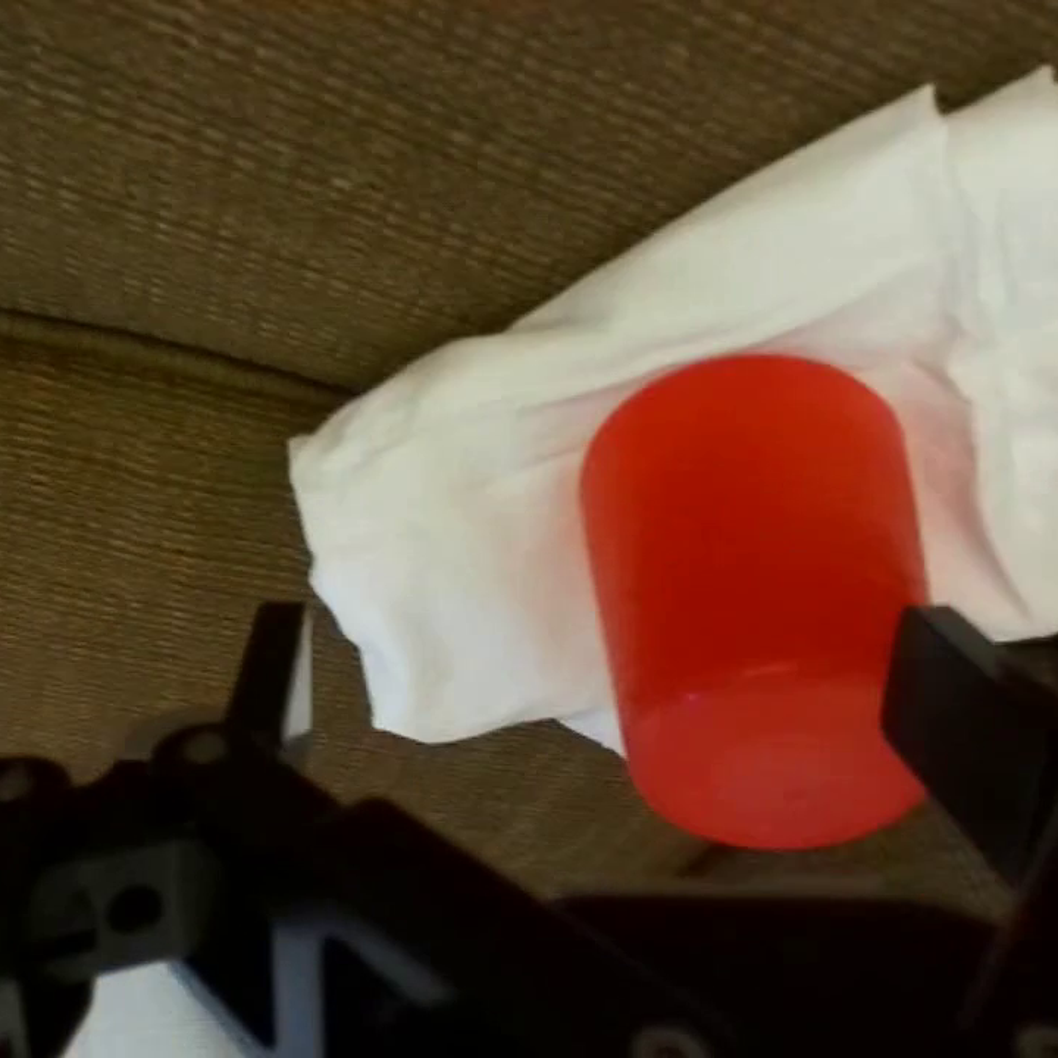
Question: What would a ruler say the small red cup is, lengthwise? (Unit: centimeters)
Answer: 10.3

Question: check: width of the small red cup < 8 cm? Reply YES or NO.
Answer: YES

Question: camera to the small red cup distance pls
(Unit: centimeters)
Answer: 21.5

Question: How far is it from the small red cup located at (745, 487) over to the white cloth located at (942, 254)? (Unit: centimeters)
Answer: 6.3

